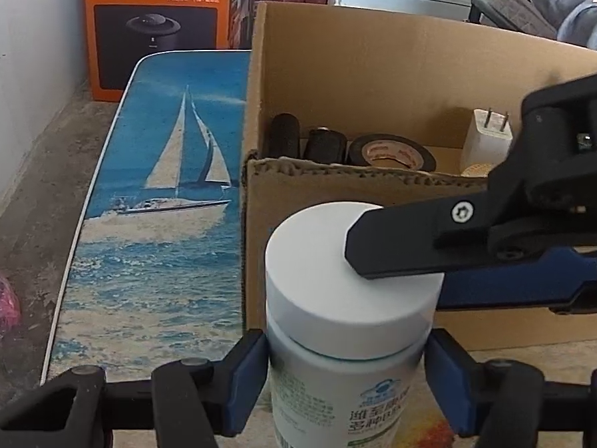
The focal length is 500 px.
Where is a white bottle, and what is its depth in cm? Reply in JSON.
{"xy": [347, 338], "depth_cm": 11.0}
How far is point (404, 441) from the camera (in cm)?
21.4
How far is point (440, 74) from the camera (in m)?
0.379
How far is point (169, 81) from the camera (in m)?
0.461
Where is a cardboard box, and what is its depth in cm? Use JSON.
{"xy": [340, 68], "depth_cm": 36.8}
